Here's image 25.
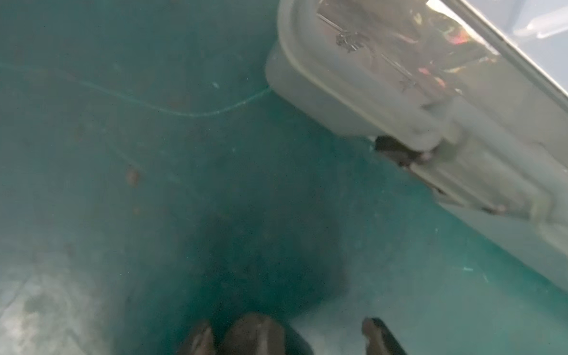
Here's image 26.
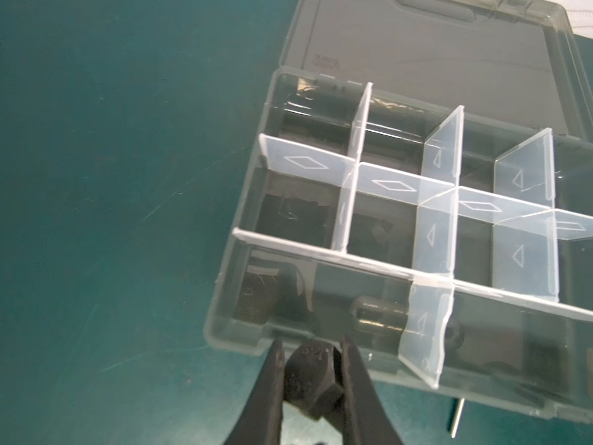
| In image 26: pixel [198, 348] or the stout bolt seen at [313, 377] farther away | pixel [198, 348] |
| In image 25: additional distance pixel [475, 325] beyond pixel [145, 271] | 1.2 inches |
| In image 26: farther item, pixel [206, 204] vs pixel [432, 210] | pixel [206, 204] |
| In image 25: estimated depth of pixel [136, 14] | 3.6 inches |
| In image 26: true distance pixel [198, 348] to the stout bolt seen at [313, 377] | 6.1 inches |
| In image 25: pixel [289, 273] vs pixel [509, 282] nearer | pixel [289, 273] |
